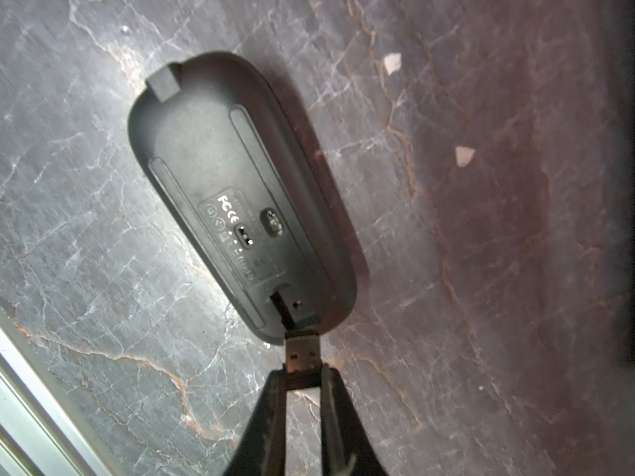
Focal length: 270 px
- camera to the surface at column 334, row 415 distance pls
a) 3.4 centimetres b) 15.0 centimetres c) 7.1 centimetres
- c)
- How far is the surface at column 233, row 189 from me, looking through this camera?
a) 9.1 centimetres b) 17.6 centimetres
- a)
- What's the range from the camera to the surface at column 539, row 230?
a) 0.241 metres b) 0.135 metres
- b)
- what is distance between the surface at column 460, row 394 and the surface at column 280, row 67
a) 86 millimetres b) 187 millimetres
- b)
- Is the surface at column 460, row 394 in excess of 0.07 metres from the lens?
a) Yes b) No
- a)
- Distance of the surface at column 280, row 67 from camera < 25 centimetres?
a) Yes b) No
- a)
